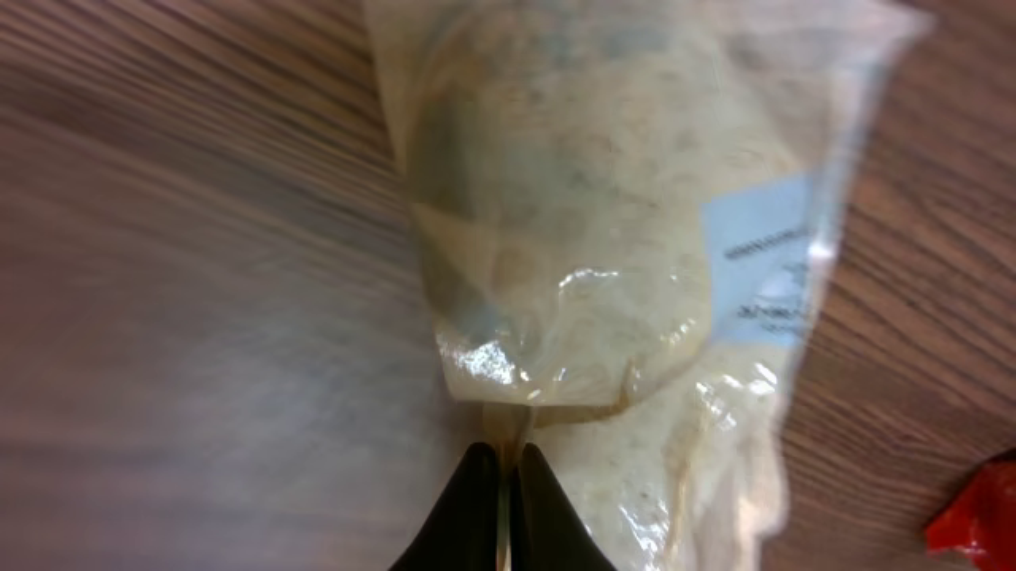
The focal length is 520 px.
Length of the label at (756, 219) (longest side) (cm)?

5.0 cm

